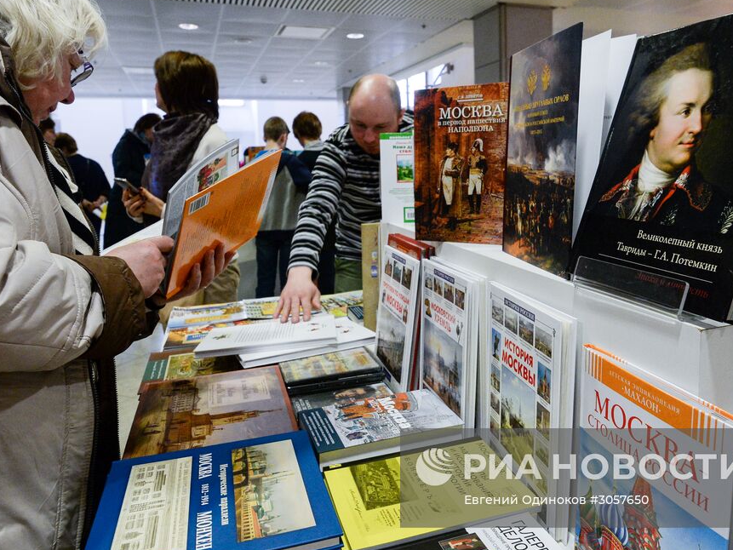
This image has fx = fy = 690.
1. Give the 3D distance separating the yellow book at (x=418, y=501) and the blue hardcover book at (x=205, y=515).
Options: 23.1 cm | 10.5 cm
23.1 cm
2. What distance separates the blue hardcover book at (x=205, y=515) from the camera?
Options: 146.5 cm | 73.7 cm
73.7 cm
3. Tell me the distance from the viewpoint to the yellow book at (x=418, y=501).
Options: 77.7 cm | 43.8 cm
77.7 cm
